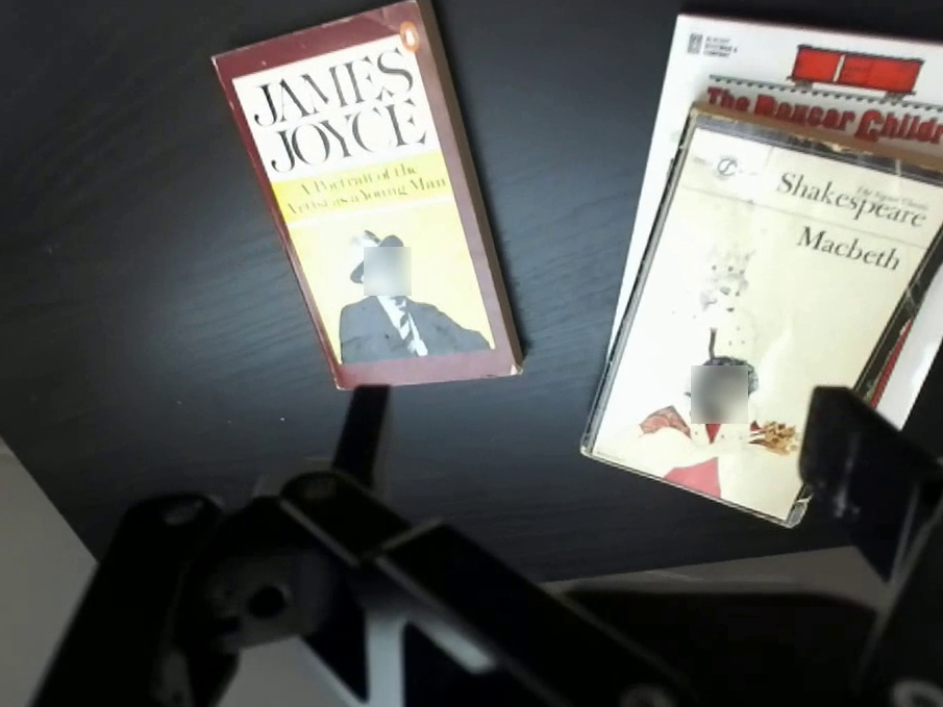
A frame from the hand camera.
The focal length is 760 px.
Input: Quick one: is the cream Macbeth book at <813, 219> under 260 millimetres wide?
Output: yes
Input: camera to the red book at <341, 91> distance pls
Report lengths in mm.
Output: It's roughly 342 millimetres from the lens.
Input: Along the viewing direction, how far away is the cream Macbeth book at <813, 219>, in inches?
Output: Around 11.7 inches.
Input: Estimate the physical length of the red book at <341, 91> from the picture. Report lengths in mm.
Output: My estimate is 180 millimetres.
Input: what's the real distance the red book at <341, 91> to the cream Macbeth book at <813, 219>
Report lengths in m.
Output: Just about 0.205 metres.
